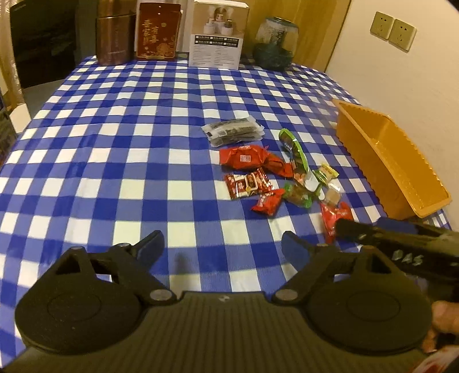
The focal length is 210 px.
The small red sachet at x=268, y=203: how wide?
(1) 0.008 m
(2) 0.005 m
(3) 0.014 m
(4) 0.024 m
4
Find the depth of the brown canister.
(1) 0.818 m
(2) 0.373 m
2
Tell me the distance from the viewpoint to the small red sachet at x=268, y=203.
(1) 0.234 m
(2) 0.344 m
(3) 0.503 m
1
